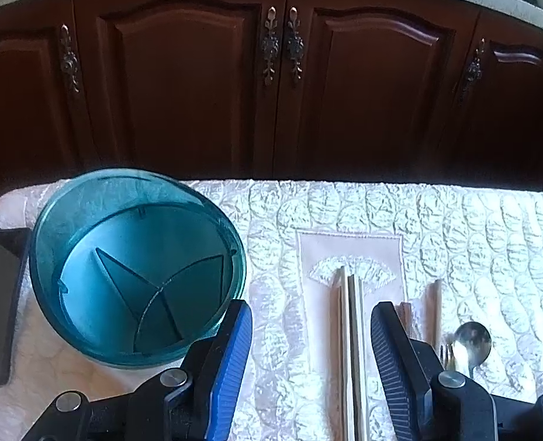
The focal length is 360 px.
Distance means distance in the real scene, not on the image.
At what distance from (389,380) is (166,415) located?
0.060 metres

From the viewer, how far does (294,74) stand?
660 millimetres

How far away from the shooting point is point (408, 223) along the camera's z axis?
1.108ft

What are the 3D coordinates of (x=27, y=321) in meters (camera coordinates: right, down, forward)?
(-0.226, 0.090, 0.266)

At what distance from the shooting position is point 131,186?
0.224 metres

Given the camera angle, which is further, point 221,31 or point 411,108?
point 411,108

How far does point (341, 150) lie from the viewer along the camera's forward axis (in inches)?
30.99

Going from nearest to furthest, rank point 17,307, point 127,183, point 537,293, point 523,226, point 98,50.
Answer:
point 127,183 → point 17,307 → point 537,293 → point 523,226 → point 98,50

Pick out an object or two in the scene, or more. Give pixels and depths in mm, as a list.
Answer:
- metal spoon (471,342): 263 mm
- floral utensil holder (139,266): 228 mm

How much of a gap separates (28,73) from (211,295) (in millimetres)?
700

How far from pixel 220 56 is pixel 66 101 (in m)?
0.337

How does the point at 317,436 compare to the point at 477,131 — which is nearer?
the point at 317,436

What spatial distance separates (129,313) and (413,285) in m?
0.251

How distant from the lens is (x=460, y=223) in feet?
1.119

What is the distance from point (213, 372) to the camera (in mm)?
84

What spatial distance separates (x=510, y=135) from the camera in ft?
2.557

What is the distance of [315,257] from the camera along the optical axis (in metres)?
0.331

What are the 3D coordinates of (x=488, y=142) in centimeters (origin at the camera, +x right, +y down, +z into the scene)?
(55.6, -20.6, 79.2)
